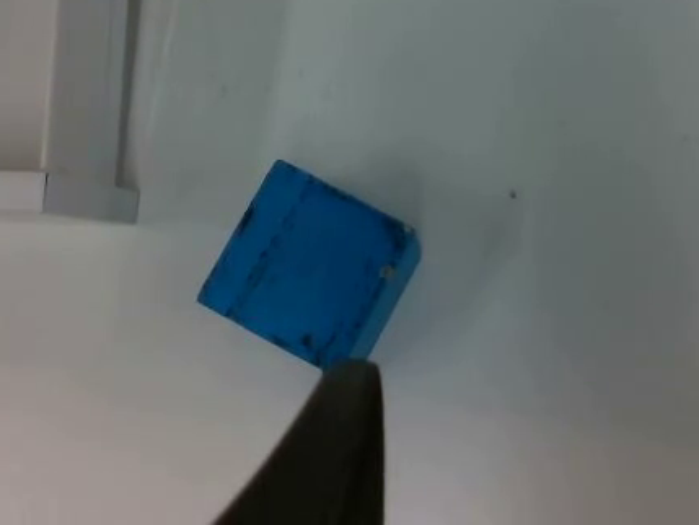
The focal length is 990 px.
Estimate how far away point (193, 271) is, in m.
0.345
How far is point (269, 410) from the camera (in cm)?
33.2
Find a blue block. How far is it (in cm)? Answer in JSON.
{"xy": [313, 271], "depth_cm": 29.3}
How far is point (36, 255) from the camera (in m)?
0.350
